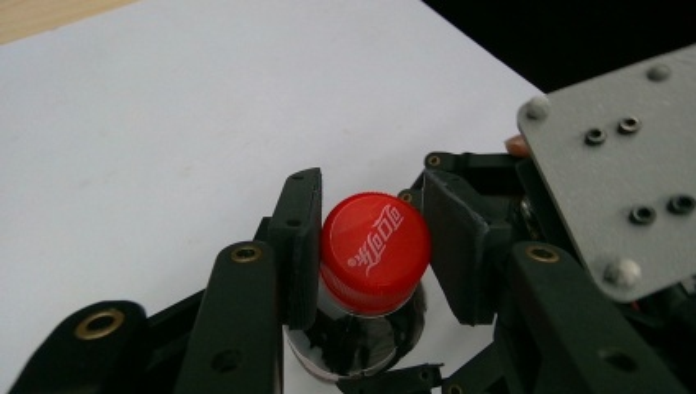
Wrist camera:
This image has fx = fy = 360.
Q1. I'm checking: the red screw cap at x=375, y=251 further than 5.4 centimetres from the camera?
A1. yes

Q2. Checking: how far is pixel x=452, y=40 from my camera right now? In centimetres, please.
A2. 45.5 centimetres

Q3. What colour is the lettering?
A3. The lettering is white.

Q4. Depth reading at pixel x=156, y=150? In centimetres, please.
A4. 30.7 centimetres

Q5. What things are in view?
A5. Bottle with red cap, black gripper, grey metal plate, screws, white surface

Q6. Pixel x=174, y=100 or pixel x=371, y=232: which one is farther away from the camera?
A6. pixel x=174, y=100

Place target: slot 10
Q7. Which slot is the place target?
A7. The place target is slot 10.

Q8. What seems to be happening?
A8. A gripper is grasping a bottle by its cap.

